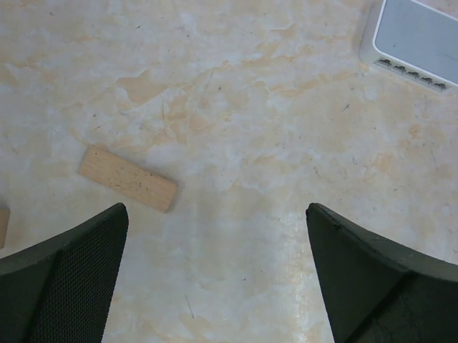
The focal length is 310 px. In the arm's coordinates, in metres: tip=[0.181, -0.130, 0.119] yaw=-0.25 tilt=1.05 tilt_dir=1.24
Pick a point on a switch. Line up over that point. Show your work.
Switch: at (421, 43)
Going straight down, the gripper lands at: (198, 217)
Offset right in the picture ≈ 0.204 m
Offset up in the picture ≈ 0.164 m
Picture right, in the arm's axes = (cos(yaw), sin(yaw)) = (cos(-0.25), sin(-0.25)) = (0.969, -0.247)
Picture up, in the arm's axes = (-sin(yaw), cos(yaw)) = (0.247, 0.969)
Move = offset right × picture right + offset up × picture up = 0.204 × (0.969, -0.247) + 0.164 × (0.247, 0.969) = (0.238, 0.109) m
New position = tip + move = (0.181, -0.130) + (0.238, 0.109) = (0.419, -0.021) m
Distance to move = √(0.238² + 0.109²) = 0.262 m
Lined up already (within 0.02 m)? 0.262 ≥ 0.02, so no
